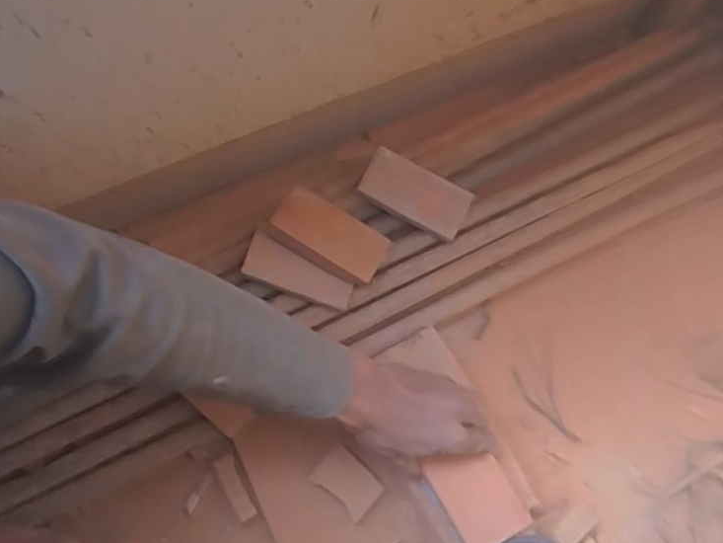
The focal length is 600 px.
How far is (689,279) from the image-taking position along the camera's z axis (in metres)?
0.739

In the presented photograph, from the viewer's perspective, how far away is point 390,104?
2.321 ft

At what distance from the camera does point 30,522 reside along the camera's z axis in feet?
1.810

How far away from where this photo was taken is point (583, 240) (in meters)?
0.709

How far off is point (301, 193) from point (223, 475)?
0.961ft

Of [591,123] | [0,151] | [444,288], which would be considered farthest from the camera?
[591,123]

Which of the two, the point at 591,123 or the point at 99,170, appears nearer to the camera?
the point at 99,170

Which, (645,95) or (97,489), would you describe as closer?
(97,489)

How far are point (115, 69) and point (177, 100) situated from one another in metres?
0.071

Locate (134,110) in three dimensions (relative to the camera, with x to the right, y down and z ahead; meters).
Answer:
(-0.188, -0.134, 0.481)

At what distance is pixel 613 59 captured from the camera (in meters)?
0.755

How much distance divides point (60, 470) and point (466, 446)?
377 millimetres

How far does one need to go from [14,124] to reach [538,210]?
1.755 ft

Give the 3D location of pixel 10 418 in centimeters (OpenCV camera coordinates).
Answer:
(-33.6, 13.9, 56.4)

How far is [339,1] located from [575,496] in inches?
20.81

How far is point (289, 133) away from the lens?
69.6cm

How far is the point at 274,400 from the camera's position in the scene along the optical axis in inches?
17.30

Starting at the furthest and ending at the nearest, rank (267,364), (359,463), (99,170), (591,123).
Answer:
(591,123) > (359,463) > (99,170) > (267,364)

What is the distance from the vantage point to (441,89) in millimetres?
720

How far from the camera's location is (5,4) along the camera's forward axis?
13.39 inches

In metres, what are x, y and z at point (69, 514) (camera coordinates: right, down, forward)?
(-0.276, 0.228, 0.565)

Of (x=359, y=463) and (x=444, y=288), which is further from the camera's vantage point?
(x=444, y=288)

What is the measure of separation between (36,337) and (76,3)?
21.2 centimetres
